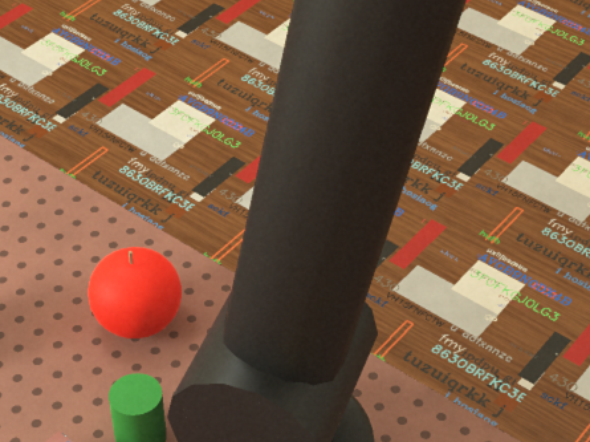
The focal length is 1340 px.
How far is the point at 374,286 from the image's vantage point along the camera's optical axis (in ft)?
6.04

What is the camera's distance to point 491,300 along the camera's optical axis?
1.82 metres

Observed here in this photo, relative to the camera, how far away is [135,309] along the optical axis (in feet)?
2.92

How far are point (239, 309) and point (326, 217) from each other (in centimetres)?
10.7

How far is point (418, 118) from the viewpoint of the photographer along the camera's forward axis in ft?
1.96

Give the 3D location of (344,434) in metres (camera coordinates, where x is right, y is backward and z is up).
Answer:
(0.030, -0.826, -0.132)

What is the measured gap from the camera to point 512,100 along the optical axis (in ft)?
6.99

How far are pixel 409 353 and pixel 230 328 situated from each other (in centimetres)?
104.5

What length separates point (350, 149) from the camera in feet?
1.95

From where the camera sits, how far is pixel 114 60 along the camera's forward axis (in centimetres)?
219.7

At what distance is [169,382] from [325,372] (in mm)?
198

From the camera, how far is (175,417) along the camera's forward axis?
75.6cm

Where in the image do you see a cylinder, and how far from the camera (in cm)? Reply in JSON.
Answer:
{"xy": [138, 414], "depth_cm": 82.5}

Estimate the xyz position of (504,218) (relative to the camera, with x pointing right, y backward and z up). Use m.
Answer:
(0.304, -1.936, 0.004)
